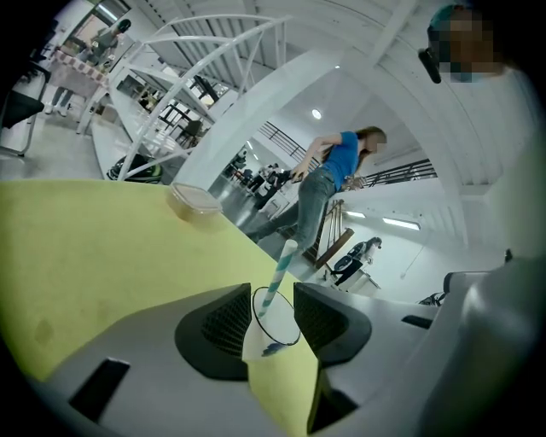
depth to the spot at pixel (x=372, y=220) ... 3.89 meters
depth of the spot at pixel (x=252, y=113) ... 0.87 meters
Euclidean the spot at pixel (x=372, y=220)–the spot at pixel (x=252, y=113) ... 4.88 meters
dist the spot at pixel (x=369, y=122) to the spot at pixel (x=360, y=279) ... 5.70 meters
